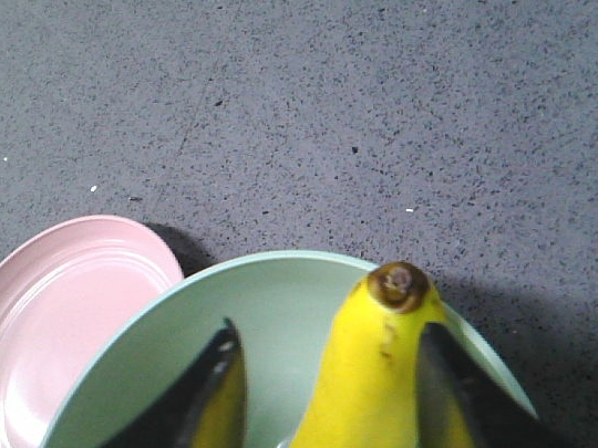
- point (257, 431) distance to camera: 27 centimetres
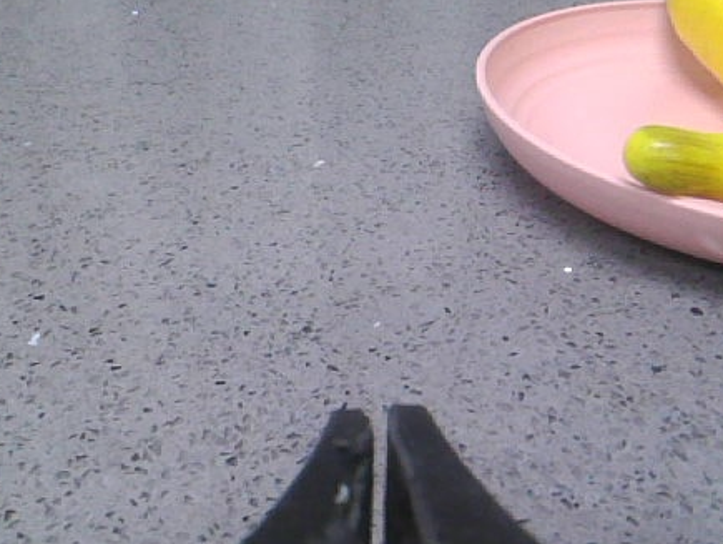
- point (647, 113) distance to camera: 32 centimetres
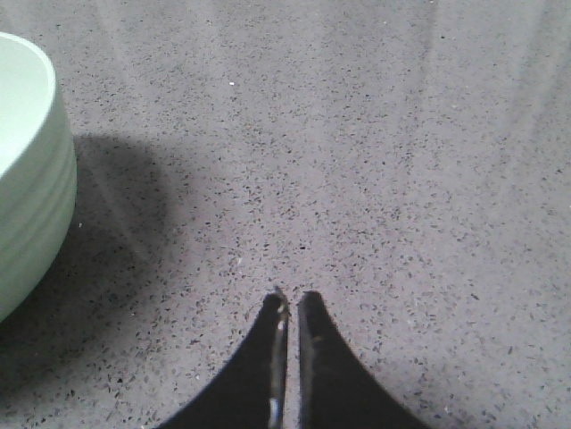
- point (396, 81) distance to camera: 35 centimetres
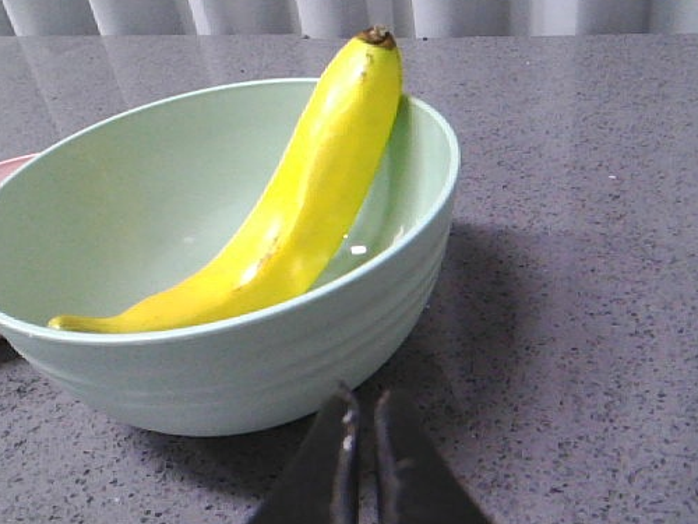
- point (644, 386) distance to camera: 28 centimetres
